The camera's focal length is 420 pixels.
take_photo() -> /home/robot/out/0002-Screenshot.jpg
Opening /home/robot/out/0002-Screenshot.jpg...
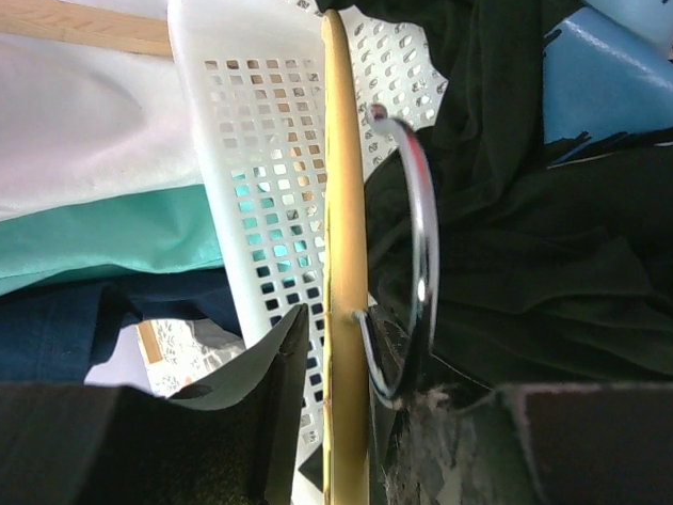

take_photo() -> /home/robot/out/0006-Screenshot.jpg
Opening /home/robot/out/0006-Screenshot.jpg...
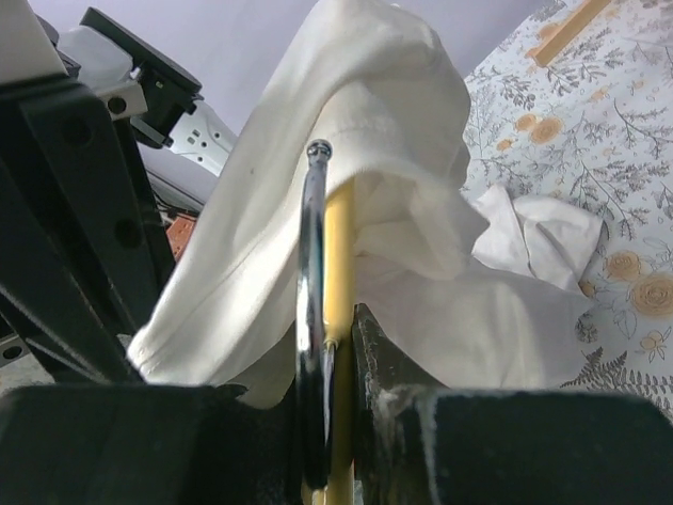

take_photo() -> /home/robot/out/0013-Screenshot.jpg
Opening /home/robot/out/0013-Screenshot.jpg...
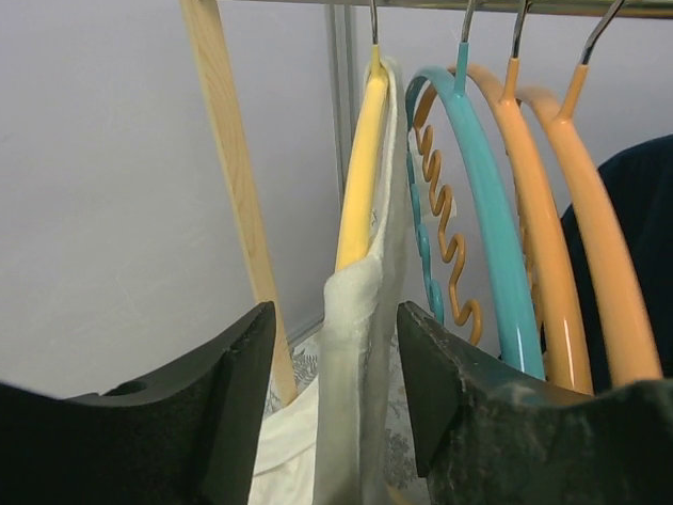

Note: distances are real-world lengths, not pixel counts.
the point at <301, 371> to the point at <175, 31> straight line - 0.52 metres
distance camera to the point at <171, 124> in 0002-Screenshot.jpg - 0.27 metres
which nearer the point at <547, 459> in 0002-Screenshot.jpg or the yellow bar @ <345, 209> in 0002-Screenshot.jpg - the point at <547, 459> in 0002-Screenshot.jpg
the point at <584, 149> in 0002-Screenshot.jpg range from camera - 0.14 metres
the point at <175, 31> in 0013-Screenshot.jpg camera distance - 0.45 metres
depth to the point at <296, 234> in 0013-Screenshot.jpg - 0.71 metres
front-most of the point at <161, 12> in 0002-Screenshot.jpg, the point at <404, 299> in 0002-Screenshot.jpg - the point at <404, 299> in 0002-Screenshot.jpg
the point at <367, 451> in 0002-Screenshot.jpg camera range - 0.11 metres
